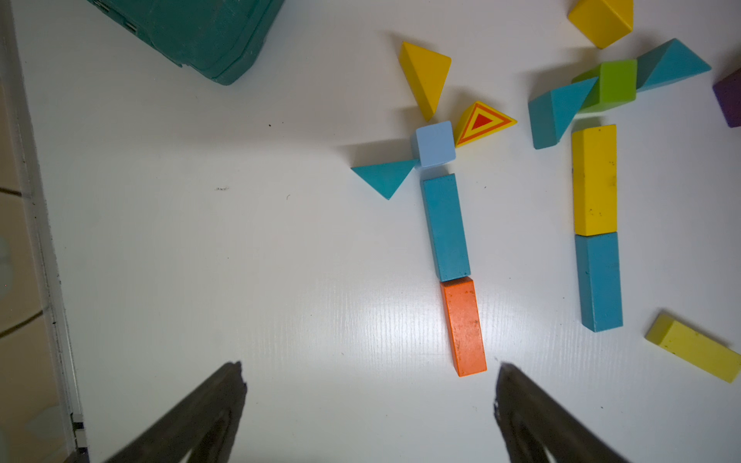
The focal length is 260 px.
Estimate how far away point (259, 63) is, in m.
0.230
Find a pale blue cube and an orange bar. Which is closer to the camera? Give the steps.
Pale blue cube: at (435, 143), depth ~ 21.2 cm
Orange bar: at (464, 326), depth ~ 24.8 cm
Compare the depths: 21.2 < 24.8
Answer: pale blue cube
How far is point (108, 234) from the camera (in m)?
0.247
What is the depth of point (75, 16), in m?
0.223
